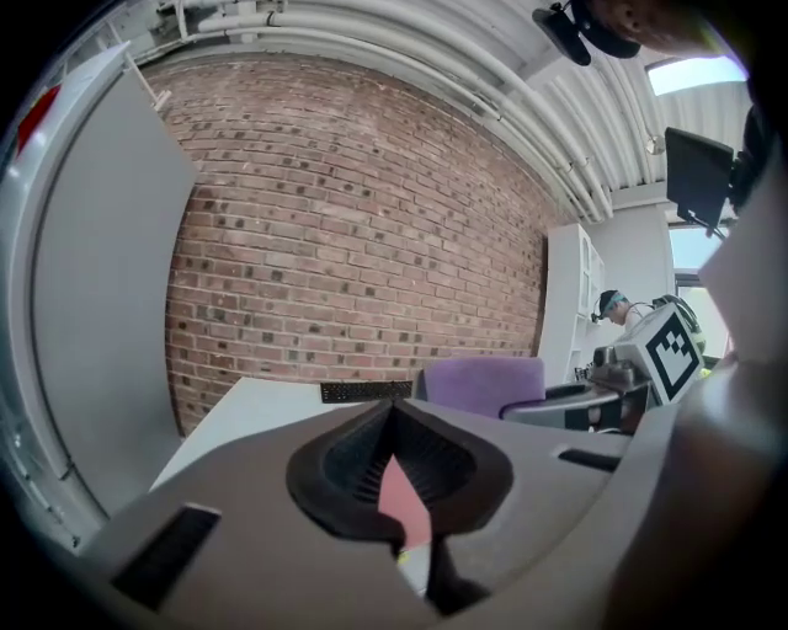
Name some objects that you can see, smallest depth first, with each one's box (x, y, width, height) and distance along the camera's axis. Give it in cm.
- purple chair: [414, 356, 131, 64]; 15.5 cm
- black keyboard: [320, 380, 92, 24]; 61.2 cm

